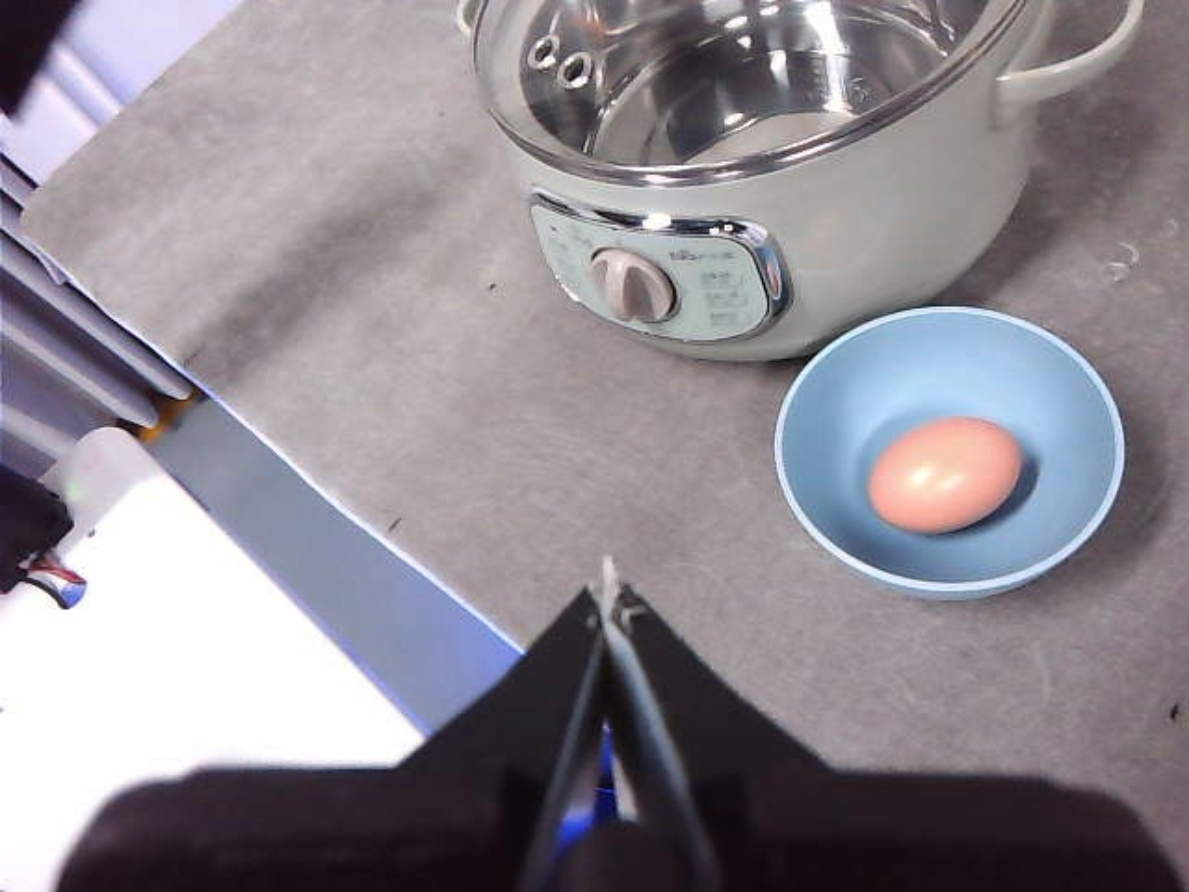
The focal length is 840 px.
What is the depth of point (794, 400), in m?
0.34
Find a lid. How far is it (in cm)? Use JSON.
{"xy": [621, 91], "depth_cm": 43.6}
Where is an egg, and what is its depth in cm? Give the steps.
Pixel: (952, 469)
Opposite edges: (924, 424), (965, 526)
Size in pixels = √((965 - 924)² + (526 - 424)²) = 110 px
Physical size ≈ 4.3 cm
Depth = focal length × physical size / size in pixels = 840 × 4.3 / 110 = 32.8 cm
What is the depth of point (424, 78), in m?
0.63
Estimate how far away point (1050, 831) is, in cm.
5.4
